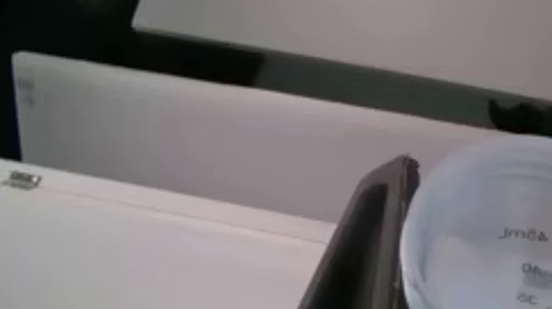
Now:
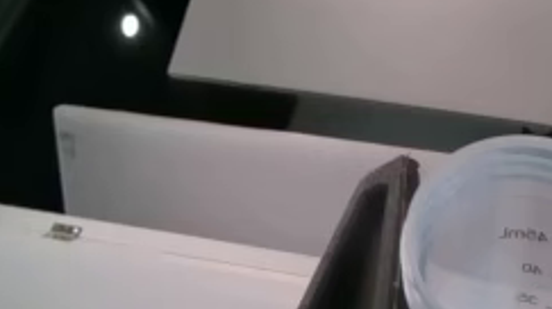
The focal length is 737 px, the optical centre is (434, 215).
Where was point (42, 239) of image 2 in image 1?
out of view
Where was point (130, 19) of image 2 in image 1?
out of view
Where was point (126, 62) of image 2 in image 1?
[87, 13]
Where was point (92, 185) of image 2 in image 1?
[51, 133]
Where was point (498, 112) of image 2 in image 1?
[467, 80]
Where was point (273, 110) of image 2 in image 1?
[239, 65]
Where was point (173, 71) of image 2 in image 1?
[137, 24]
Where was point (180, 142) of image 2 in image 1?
[146, 94]
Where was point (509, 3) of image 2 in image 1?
out of view
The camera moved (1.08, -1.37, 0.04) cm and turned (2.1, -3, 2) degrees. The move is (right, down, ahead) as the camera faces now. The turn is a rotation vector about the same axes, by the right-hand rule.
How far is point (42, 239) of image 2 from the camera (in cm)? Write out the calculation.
In image 1: out of view, so can't triangulate
Depth ≈ 101.4 cm
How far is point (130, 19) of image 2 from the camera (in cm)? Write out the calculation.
In image 1: out of view, so can't triangulate
Depth ≈ 266.5 cm
